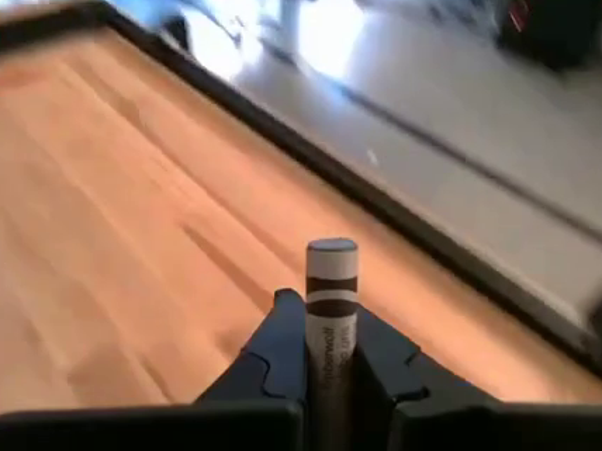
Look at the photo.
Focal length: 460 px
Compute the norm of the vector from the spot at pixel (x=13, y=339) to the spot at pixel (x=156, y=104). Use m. 0.310 metres
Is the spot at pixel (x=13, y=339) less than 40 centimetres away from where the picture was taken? Yes
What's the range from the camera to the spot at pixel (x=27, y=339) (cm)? 30.9 centimetres
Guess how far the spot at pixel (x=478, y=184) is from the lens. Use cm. 185.0 centimetres
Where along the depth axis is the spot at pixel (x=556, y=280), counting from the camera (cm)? 152.8 centimetres
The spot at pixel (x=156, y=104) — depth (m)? 0.523 metres
